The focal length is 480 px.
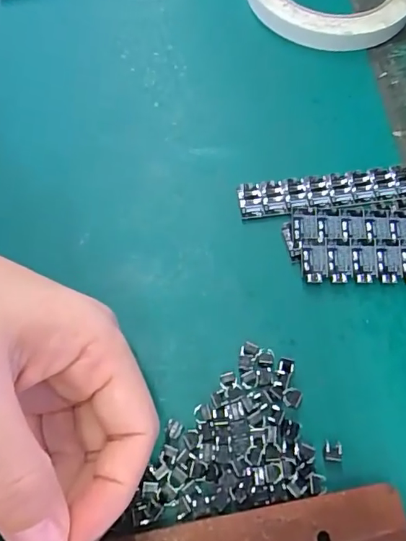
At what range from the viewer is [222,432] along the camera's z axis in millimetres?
190

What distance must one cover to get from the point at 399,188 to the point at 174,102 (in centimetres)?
12.5

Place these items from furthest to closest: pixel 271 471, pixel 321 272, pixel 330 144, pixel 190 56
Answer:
pixel 190 56
pixel 330 144
pixel 321 272
pixel 271 471

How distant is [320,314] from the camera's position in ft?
0.688

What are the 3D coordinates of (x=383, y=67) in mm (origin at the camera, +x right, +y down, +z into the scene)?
(104, -116, 261)

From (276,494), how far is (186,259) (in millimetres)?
100

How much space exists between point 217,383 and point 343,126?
14.6 centimetres

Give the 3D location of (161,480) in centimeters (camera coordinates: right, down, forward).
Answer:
(-1.5, 7.6, 18.4)

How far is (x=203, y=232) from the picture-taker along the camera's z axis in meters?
0.224

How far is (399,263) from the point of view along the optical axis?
0.688ft

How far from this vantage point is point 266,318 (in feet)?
0.691

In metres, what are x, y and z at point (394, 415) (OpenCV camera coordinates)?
(0.076, 0.057, 0.195)

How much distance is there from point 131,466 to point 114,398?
0.069ft

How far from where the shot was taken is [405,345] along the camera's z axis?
205 millimetres

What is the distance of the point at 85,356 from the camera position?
15.4 centimetres

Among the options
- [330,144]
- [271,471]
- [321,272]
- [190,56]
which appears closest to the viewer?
[271,471]

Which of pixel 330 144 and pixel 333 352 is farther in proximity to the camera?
pixel 330 144

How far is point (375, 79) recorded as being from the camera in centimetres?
25.8

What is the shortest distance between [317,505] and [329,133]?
168mm

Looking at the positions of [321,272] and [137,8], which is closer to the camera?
[321,272]

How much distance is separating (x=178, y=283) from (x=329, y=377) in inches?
2.96

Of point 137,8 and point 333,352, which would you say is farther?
point 137,8

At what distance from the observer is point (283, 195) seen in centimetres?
22.7
